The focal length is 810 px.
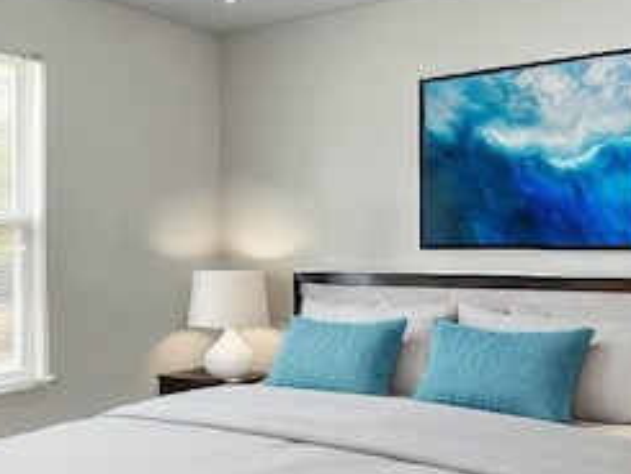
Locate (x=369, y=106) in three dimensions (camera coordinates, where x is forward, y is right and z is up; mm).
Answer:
(4461, 295, 705)

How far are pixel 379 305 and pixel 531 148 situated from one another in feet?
3.47

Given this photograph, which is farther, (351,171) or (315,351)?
(351,171)

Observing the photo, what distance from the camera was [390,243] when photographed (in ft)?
14.4

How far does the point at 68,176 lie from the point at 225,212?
3.89 ft

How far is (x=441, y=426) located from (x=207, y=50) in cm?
313

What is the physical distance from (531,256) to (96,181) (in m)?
2.26

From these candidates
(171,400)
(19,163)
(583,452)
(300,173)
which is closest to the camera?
(583,452)

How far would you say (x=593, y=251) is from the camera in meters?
3.74

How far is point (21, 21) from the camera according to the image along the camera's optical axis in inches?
155

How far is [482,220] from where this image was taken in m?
4.04

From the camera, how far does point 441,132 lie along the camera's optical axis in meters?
4.17

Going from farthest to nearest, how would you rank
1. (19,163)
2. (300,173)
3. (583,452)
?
(300,173) → (19,163) → (583,452)

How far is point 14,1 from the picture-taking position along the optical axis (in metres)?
3.91

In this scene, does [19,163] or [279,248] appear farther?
[279,248]

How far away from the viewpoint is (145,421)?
287cm

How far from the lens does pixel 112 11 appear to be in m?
4.41

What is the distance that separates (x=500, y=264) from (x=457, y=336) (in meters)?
0.83

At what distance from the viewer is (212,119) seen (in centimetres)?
506

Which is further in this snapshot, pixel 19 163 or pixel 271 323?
pixel 271 323

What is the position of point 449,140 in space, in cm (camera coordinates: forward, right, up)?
(414, 68, 49)

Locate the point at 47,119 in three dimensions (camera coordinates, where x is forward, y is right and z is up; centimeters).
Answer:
(404, -132, 58)

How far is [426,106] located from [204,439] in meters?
2.29
